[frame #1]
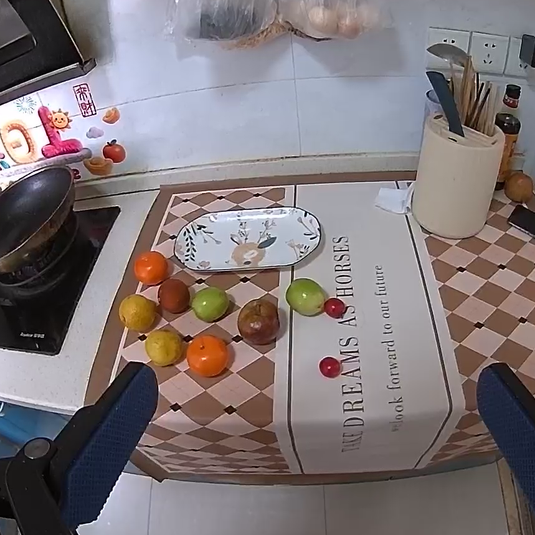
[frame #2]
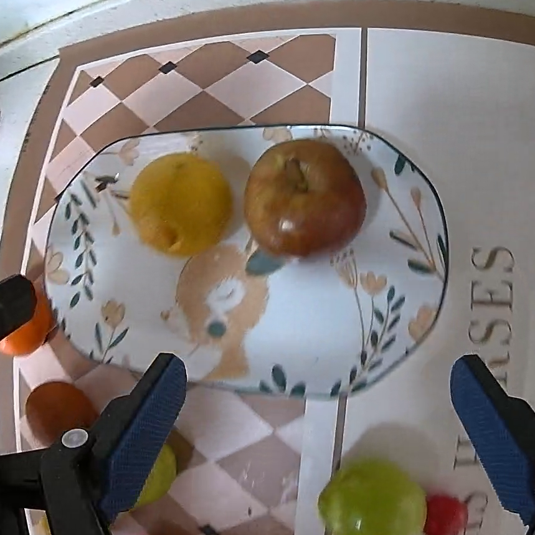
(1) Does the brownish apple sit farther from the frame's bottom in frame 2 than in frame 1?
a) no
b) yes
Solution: b
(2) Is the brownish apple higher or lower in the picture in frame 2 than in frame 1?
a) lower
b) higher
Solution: b
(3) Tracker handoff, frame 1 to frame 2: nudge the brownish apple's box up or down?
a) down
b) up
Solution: b
